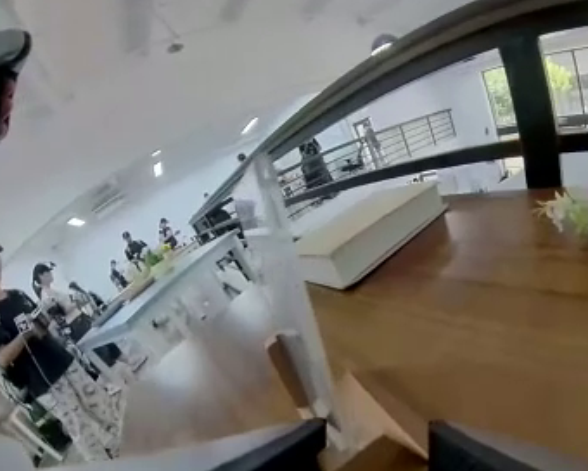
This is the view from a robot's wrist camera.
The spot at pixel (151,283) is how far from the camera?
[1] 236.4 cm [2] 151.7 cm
2
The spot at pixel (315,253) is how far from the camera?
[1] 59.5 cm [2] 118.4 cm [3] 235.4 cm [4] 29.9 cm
4
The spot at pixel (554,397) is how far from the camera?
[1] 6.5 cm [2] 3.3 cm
1
